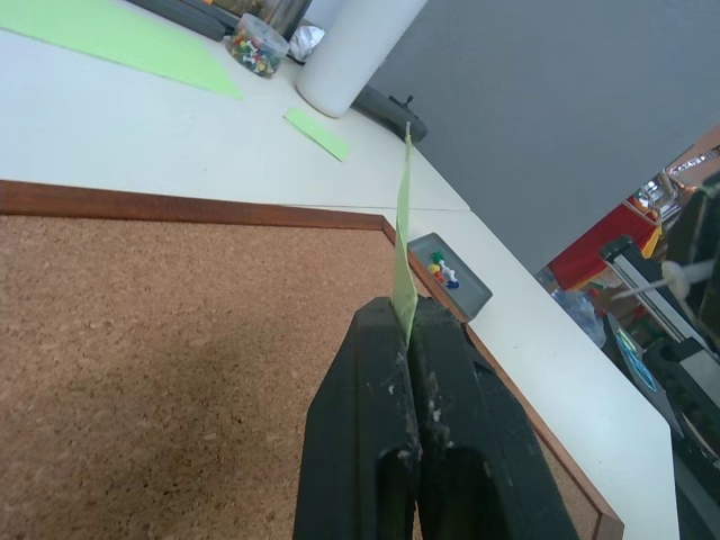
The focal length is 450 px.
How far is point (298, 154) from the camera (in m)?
0.423
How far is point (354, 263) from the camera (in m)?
0.309
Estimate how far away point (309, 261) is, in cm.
27.4
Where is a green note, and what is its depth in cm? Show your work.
Position in the image: (296, 117)
Edge pixels: (288, 110), (347, 155)
Size in the image = √((347 - 288)² + (155 - 110)²) = 74 px
Actual size ≈ 8.1 cm
Depth = focal length × actual size / size in the image = 450 × 8.1 / 74 = 49.3 cm
